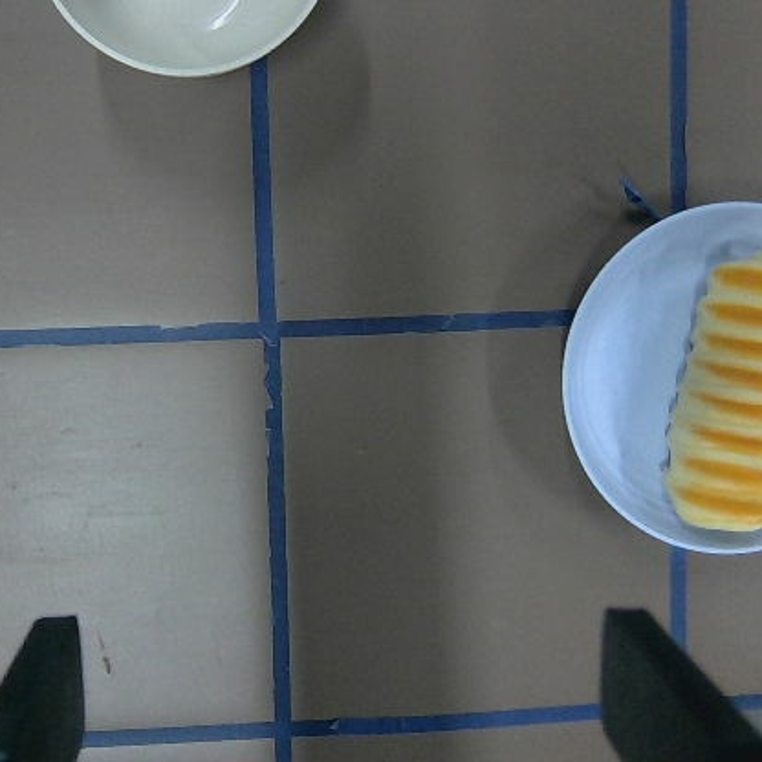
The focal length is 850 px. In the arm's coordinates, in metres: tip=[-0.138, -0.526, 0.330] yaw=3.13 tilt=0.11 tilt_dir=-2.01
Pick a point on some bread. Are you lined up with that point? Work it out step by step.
Bread: at (735, 433)
Spot straight below the gripper: (271, 418)
Gap right in the picture ~ 0.249 m
Gap up in the picture ~ -0.009 m
Picture right, in the arm's axes = (cos(yaw), sin(yaw)) = (cos(3.13), sin(3.13)) = (-1.000, 0.012)
Picture up, in the arm's axes = (-sin(yaw), cos(yaw)) = (-0.012, -1.000)
Move = gap right * picture right + gap up * picture up = 0.249 * (-1.000, 0.012) + (-0.009) * (-0.012, -1.000) = (-0.249, 0.012) m
New position = tip + move = (-0.138, -0.526) + (-0.249, 0.012) = (-0.387, -0.514) m
Distance to move = sqrt((-0.249)**2 + 0.012**2) = 0.249 m
Lined up (within 0.02 m)? 0.249 >= 0.02, so no
